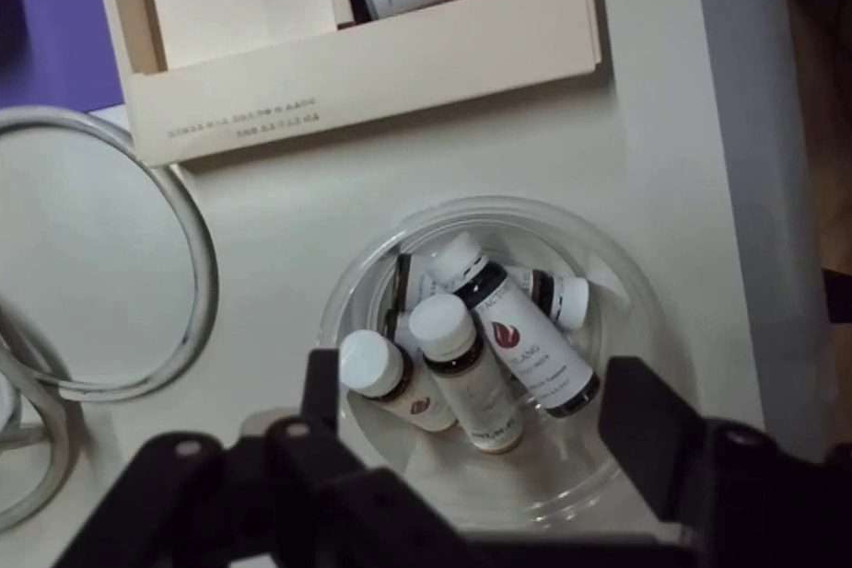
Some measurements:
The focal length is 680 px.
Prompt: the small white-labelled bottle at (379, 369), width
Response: 2.1 cm.

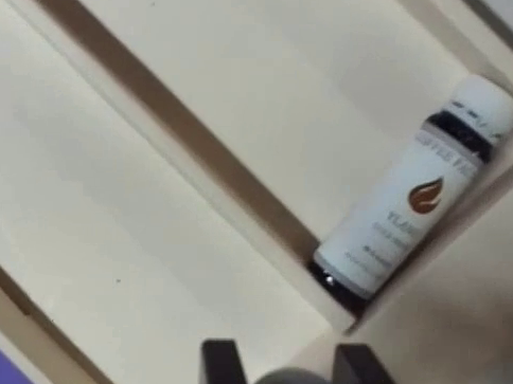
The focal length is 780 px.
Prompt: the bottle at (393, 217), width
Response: 2.1 cm.

